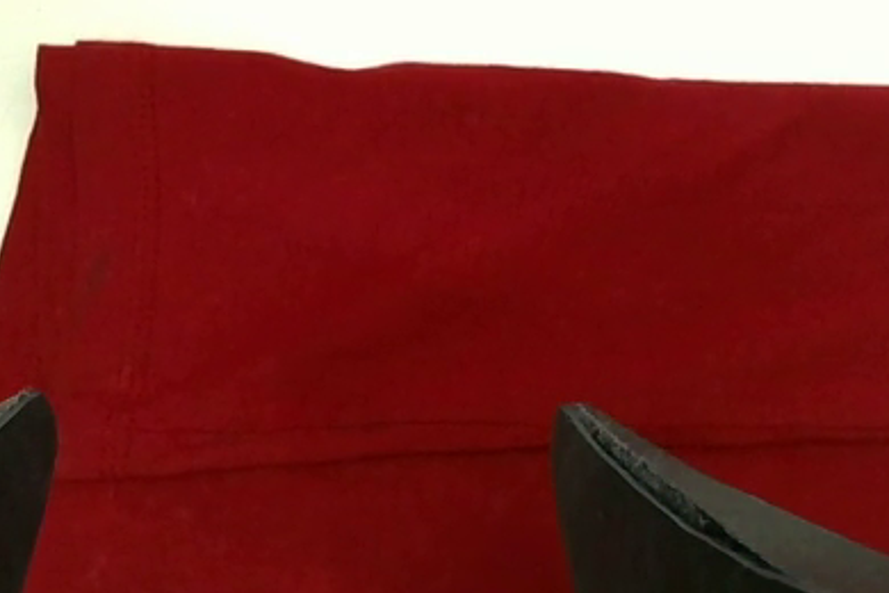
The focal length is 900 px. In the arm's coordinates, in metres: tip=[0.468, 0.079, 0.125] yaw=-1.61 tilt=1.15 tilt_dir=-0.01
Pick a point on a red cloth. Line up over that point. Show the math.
Red cloth: at (304, 299)
Where the gripper would land: (336, 475)
Offset right in the picture ≈ -0.009 m
Offset up in the picture ≈ 0.050 m
Picture right, in the arm's axes = (cos(yaw), sin(yaw)) = (cos(-1.61), sin(-1.61)) = (-0.039, -0.999)
Picture up, in the arm's axes = (-sin(yaw), cos(yaw)) = (0.999, -0.039)
Move = offset right × picture right + offset up × picture up = -0.009 × (-0.039, -0.999) + 0.050 × (0.999, -0.039) = (0.050, 0.007) m
Target = tip + move = (0.468, 0.079) + (0.050, 0.007) = (0.518, 0.086) m
Length of the move = √(0.050² + 0.007²) = 0.050 m
Lined up to begin with (within 0.02 m)? 0.050 ≥ 0.02, so no
